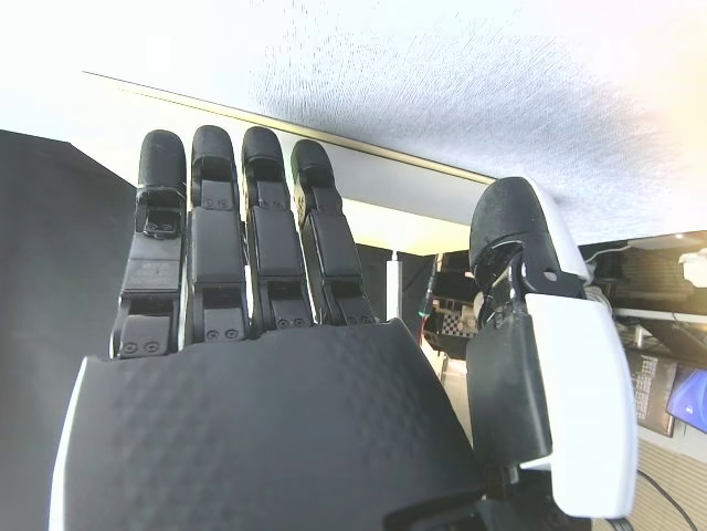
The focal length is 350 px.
Which object, the spot at pixel (414, 62) or the spot at pixel (101, 210), has more distance to the camera? Format: JSON
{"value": "spot at pixel (101, 210)"}
distance from camera to the spot at pixel (633, 306)? [centimeters] Format: JSON
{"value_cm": 151.4}
Figure out the depth difference between the spot at pixel (655, 381) and the closer spot at pixel (34, 366)
[centimeters] Format: JSON
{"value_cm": 112.4}
depth from camera for the spot at pixel (504, 33)
[centimeters] Format: JSON
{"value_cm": 9.2}
